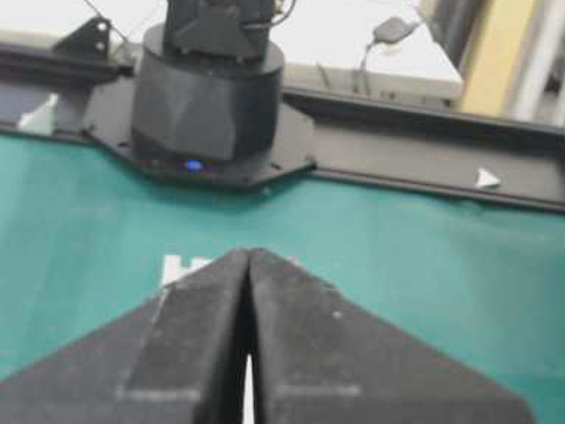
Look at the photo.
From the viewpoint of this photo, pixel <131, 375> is 89mm away.
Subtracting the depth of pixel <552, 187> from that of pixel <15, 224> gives -231mm.
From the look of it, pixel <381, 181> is 853mm from the camera.
